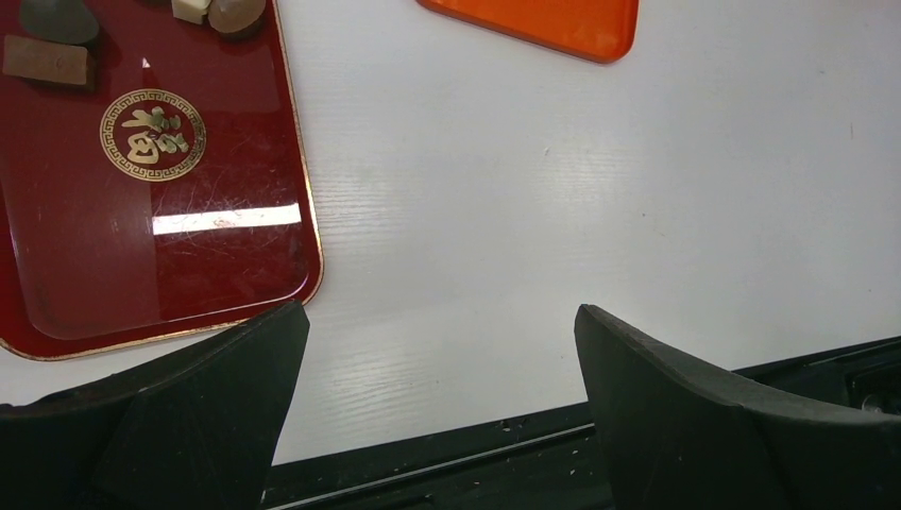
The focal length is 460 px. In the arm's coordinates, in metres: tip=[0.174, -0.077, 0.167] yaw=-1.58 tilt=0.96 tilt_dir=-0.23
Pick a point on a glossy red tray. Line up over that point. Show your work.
Glossy red tray: at (157, 218)
Spot straight below the gripper: (378, 293)
Gap right in the image ≈ -0.130 m
Gap up in the image ≈ 0.046 m
Image right, in the arm's axes = (cos(yaw), sin(yaw)) = (cos(-1.58), sin(-1.58)) = (-0.009, -1.000)
Image up, in the arm's axes = (-sin(yaw), cos(yaw)) = (1.000, -0.009)
Move = gap right × image right + gap up × image up = -0.130 × (-0.009, -1.000) + 0.046 × (1.000, -0.009) = (0.047, 0.130) m
Goal = tip + move = (0.174, -0.077) + (0.047, 0.130) = (0.221, 0.053) m
Length of the move = √(0.047² + 0.130²) = 0.138 m
Lined up to begin with (within 0.02 m)? 0.138 ≥ 0.02, so no
